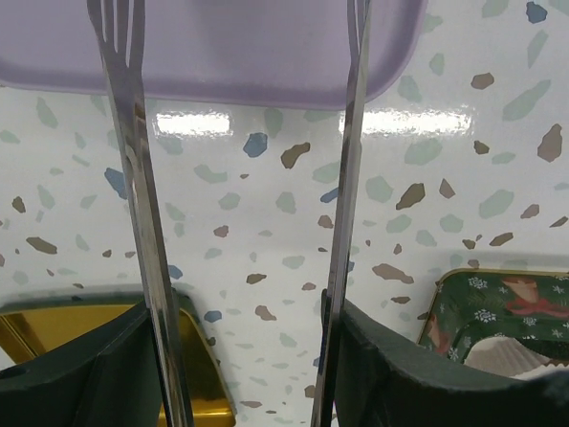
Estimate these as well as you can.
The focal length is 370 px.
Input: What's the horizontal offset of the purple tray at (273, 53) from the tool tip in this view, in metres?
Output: Right 0.011 metres.
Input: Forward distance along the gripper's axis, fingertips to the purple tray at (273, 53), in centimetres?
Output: Roughly 10.0 centimetres.
